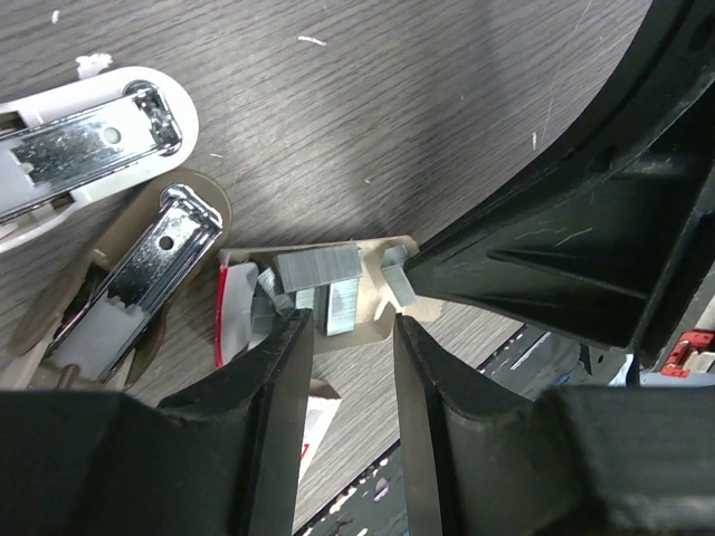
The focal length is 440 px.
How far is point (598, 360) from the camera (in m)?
0.298
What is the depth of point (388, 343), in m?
0.195
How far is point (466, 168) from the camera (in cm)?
19.3
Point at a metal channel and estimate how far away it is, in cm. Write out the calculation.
Position in the image: (50, 159)
Edges: (66, 117), (92, 182)
Size in the image = √((92 - 66)² + (182 - 117)²) = 70 px
True size ≈ 1.6 cm
Distance from the camera = focal length · true size / size in the image = 440 · 1.6 / 70 = 10.1 cm
